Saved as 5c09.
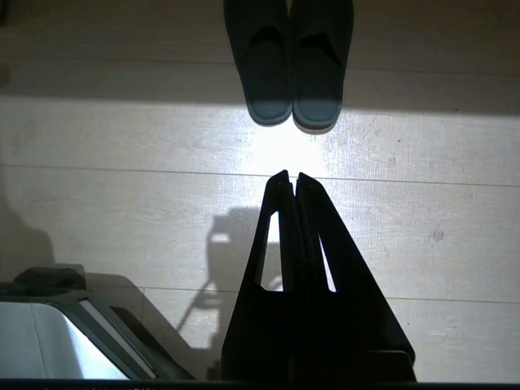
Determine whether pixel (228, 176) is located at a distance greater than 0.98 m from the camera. Nope
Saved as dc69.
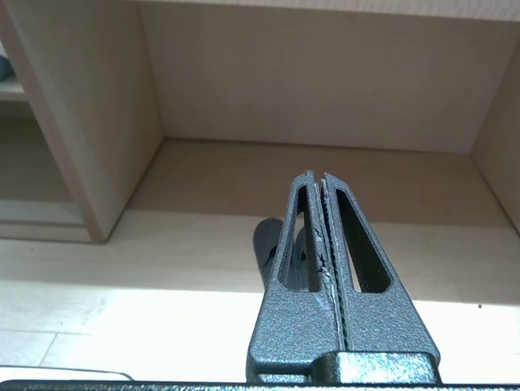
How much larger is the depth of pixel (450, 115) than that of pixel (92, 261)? Along the optical axis, pixel (450, 115) is offset behind pixel (92, 261) by 0.219 m.
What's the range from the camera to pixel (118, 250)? The distance between the lens and pixel (118, 250) is 0.959 m.
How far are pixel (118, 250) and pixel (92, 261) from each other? The Euclidean distance from pixel (118, 250) to pixel (92, 261) measures 0.065 m.
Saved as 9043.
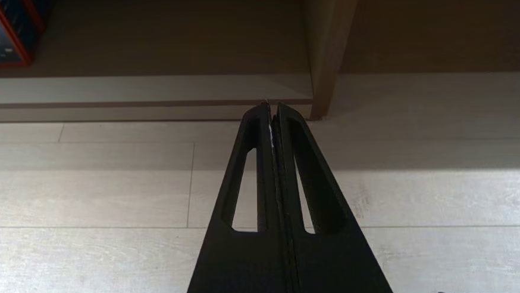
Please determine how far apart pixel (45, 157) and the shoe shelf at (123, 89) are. The segment joining pixel (45, 157) and the shoe shelf at (123, 89) has a length of 0.227 m.
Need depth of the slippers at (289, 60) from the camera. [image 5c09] The slippers at (289, 60) have a depth from the camera of 0.599 m.
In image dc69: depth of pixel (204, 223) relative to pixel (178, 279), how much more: Behind pixel (178, 279), at a greater camera distance, sits pixel (204, 223), by 0.136 m.
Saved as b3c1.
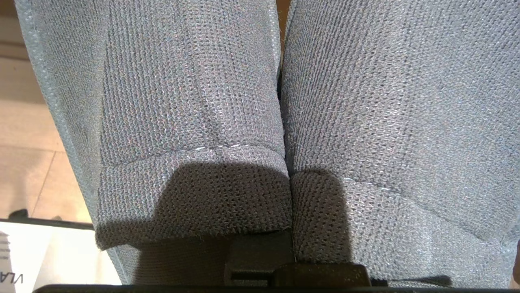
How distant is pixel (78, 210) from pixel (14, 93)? Straight-line distance, pixel (14, 93) to pixel (78, 210): 0.386 m.
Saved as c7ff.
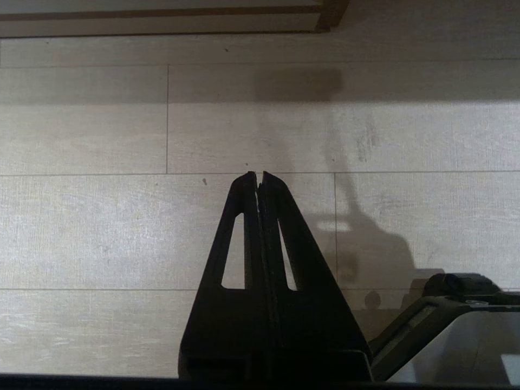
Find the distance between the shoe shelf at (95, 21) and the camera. In this image, the depth of the shoe shelf at (95, 21) is roughly 0.559 m.
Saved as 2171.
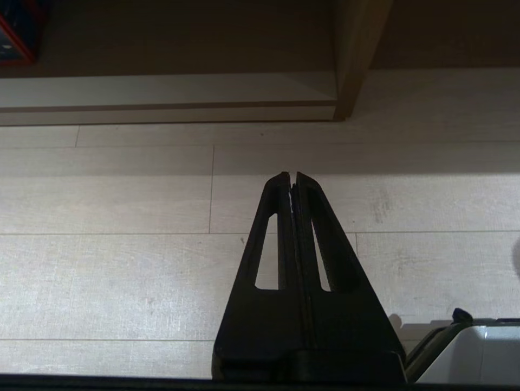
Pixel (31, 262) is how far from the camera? The distance between the lens and pixel (31, 262) is 0.687 m.
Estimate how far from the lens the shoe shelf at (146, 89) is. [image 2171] Judging by eye, the shoe shelf at (146, 89) is 0.727 m from the camera.
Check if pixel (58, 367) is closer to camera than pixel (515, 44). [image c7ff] Yep
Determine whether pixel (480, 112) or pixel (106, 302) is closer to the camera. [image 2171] Between pixel (480, 112) and pixel (106, 302), the lens is nearest to pixel (106, 302).
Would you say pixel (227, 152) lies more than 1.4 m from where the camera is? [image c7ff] Nope
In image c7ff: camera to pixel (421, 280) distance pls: The depth of pixel (421, 280) is 0.610 m.
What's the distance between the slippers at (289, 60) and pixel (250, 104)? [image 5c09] Straight-line distance, the slippers at (289, 60) to pixel (250, 104): 0.101 m.
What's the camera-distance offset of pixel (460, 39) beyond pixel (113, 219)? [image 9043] Taking pixel (113, 219) as the reference, pixel (460, 39) is farther away by 0.261 m.
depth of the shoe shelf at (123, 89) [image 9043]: In camera coordinates, the shoe shelf at (123, 89) has a depth of 0.827 m.
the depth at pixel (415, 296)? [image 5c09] Pixel (415, 296) has a depth from the camera of 0.574 m.
